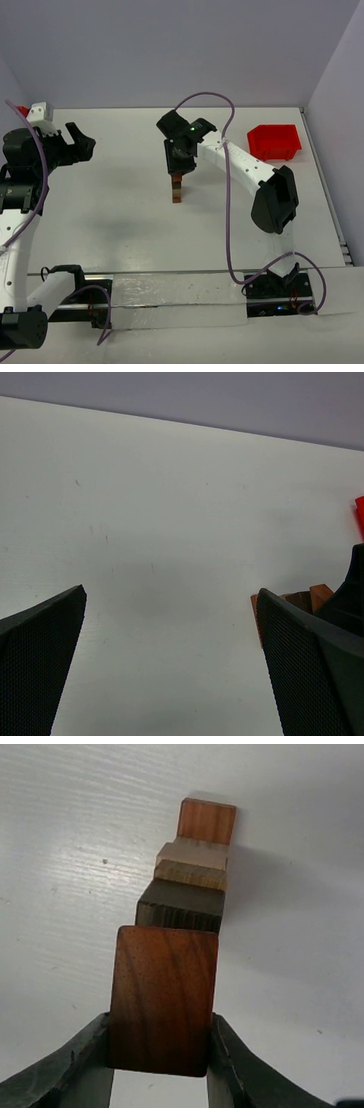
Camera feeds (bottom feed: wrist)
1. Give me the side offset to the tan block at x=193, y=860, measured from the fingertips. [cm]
1.3cm to the right, more or less.
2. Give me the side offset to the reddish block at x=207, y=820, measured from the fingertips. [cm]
2.1cm to the right, more or less.
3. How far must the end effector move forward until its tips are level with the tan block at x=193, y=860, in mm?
Roughly 78mm.
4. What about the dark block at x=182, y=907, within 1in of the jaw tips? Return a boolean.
false
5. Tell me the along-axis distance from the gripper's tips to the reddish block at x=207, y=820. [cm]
Looks like 13.1cm.
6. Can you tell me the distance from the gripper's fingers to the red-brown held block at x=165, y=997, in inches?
My estimate: 0.9in.
